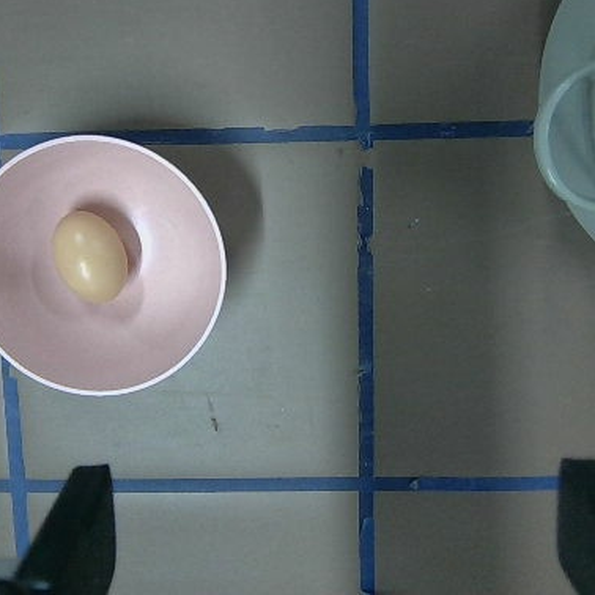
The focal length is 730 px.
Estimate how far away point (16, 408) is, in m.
0.497
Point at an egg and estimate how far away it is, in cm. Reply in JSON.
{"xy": [88, 252], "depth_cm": 44.4}
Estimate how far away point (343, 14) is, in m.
0.450
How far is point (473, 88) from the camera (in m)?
0.454
